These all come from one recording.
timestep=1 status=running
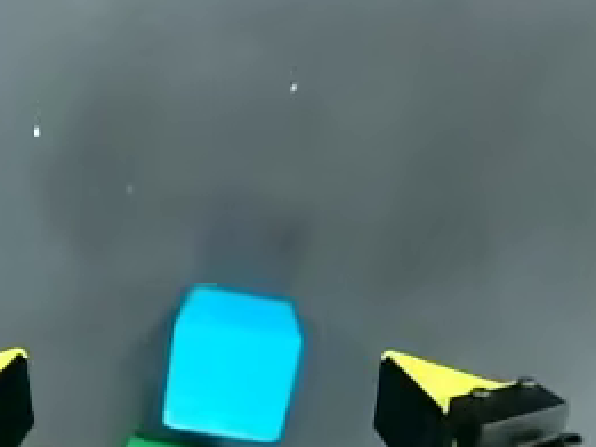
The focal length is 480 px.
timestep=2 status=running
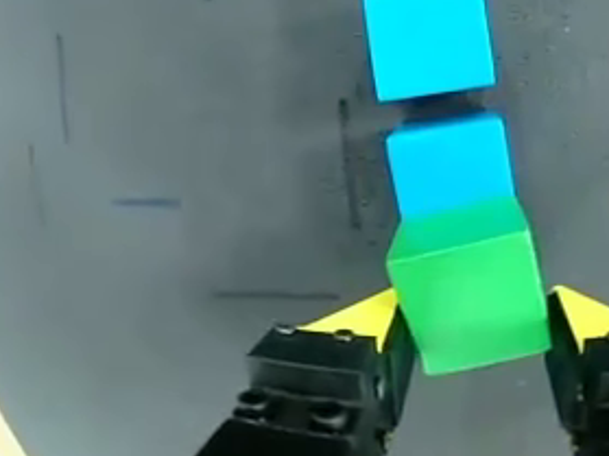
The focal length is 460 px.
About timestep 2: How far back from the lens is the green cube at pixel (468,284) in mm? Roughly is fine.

91 millimetres

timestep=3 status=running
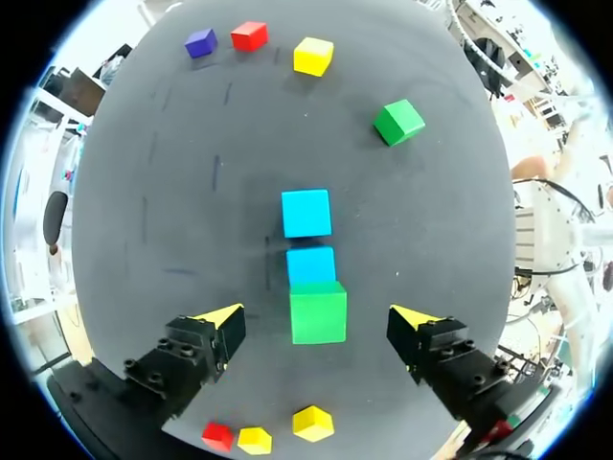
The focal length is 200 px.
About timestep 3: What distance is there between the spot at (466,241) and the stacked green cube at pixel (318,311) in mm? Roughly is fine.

180 millimetres

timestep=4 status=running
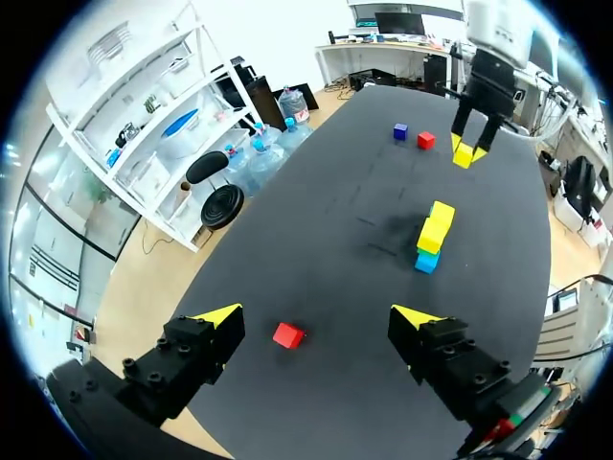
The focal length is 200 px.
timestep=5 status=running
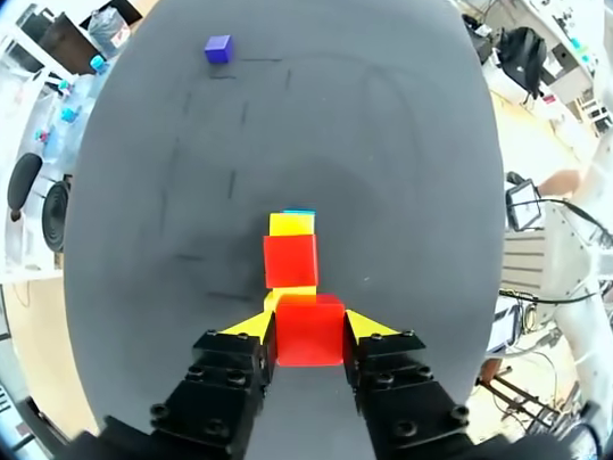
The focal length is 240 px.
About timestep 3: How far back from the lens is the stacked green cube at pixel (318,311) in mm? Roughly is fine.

100 millimetres

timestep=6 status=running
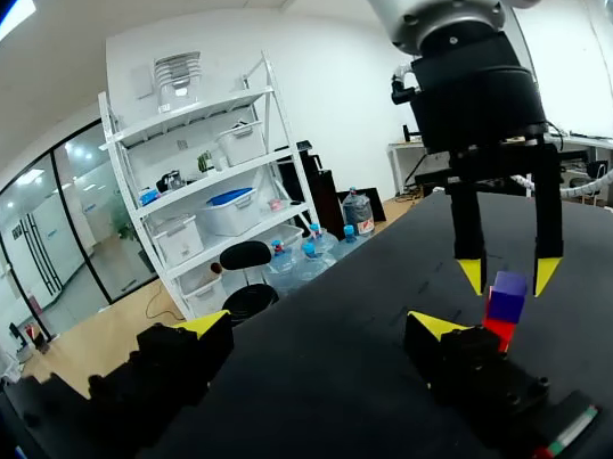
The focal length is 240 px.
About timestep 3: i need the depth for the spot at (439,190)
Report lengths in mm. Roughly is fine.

170 millimetres

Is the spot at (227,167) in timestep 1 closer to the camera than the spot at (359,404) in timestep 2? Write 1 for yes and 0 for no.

0

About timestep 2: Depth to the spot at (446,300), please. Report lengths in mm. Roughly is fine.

93 millimetres

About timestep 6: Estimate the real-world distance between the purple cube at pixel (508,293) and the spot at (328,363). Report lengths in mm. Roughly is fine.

249 millimetres

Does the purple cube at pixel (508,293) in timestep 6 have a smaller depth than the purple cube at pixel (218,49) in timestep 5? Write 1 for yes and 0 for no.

1

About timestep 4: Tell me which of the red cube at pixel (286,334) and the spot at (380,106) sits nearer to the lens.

the red cube at pixel (286,334)

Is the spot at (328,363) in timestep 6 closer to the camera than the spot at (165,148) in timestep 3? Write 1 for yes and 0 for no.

0

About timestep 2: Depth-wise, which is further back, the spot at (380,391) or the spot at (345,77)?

the spot at (345,77)

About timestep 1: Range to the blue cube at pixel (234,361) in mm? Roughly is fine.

108 millimetres

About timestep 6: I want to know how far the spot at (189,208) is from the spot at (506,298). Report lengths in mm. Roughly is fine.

1784 millimetres

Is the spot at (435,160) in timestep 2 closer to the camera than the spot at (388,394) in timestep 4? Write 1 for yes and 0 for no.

1

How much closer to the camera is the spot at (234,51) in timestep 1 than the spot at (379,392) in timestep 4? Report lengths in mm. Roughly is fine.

78 millimetres

